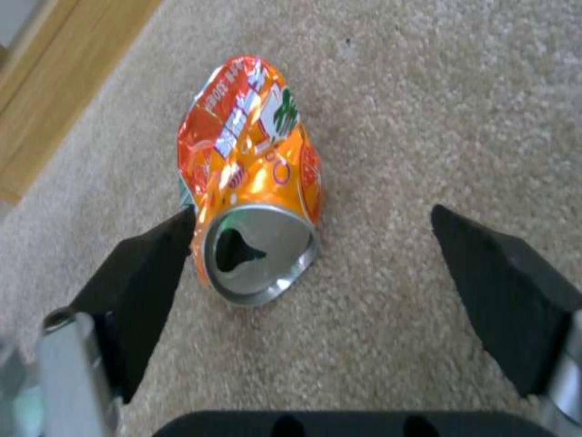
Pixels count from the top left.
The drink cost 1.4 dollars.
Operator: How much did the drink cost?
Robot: 1.4 dollars
Operator: Range to the crushed orange can at 252,182 (meters)?
Robot: 0.126 m.
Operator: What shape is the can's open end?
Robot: Round
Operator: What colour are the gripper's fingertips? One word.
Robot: Black
Operator: camera distance: pixel 513,382 less than pixel 347,248? Return a boolean.
Robot: true
Operator: Pixel 308,82 vs pixel 214,193, which is nearer the lens?
Robot: That would be pixel 214,193.
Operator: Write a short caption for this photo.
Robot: A crushed drink can lies on a carpet between the fingers of a gripper.
Operator: Depth estimate for pixel 262,184, please. Report lengths in meters.
Robot: Maybe 0.126 m.
